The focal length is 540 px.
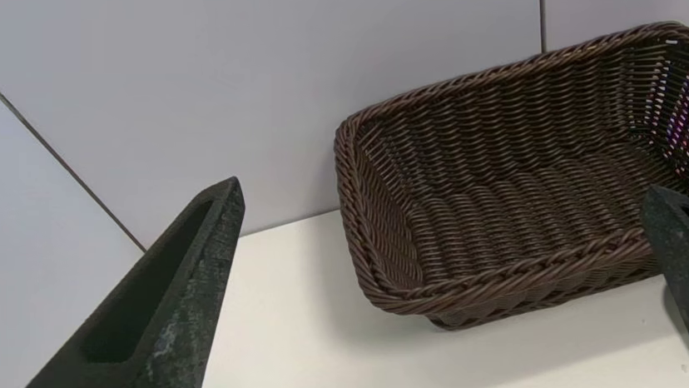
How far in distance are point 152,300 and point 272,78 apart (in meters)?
0.354

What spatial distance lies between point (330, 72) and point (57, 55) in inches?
7.61

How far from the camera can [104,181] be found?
48.0 cm

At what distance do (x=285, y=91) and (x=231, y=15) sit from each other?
0.232 ft

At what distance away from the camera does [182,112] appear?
44.0 cm

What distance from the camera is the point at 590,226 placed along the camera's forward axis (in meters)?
0.406

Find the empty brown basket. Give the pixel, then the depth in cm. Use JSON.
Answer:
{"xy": [532, 263], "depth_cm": 30.0}

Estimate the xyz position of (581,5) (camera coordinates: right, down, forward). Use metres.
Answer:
(0.182, -0.145, 0.399)

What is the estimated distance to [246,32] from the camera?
397 mm

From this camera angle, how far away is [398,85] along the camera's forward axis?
1.433 ft

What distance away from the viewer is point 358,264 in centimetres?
33.8

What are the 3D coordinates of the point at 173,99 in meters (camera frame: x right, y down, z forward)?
(-0.131, -0.073, 0.431)

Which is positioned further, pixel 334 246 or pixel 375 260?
pixel 334 246

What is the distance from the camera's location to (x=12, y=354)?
1.179ft

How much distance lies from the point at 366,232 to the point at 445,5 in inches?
7.03

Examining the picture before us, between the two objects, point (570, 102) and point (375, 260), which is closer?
point (375, 260)

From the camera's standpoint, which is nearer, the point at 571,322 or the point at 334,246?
the point at 571,322

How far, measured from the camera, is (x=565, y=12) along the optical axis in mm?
403
